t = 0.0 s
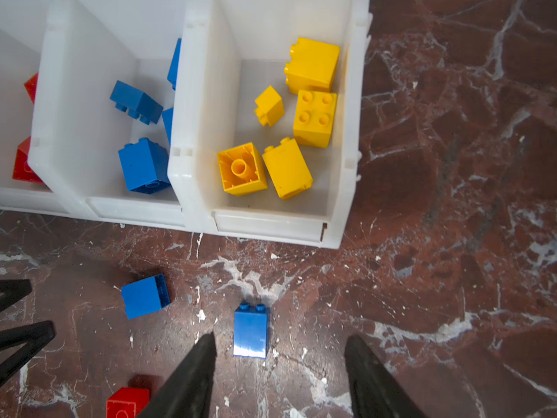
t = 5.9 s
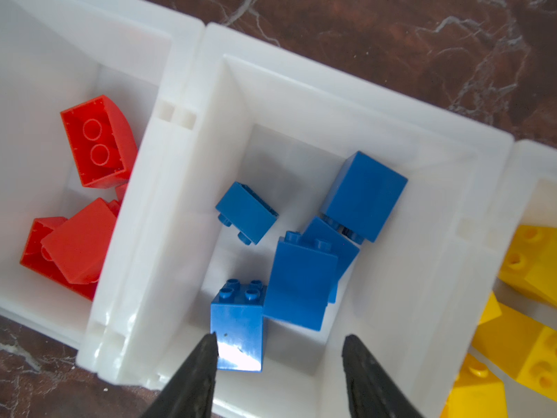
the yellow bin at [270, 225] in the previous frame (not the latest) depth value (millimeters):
194
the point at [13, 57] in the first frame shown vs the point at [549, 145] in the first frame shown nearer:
point at [549, 145] in the first frame shown
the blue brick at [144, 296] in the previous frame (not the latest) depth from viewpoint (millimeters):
235
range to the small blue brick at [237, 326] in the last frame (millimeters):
138
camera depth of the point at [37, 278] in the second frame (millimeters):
156
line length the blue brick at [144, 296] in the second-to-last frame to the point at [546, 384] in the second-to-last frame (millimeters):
365
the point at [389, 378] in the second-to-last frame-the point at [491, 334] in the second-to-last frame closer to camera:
point at [389, 378] in the second-to-last frame
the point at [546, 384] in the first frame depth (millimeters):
198
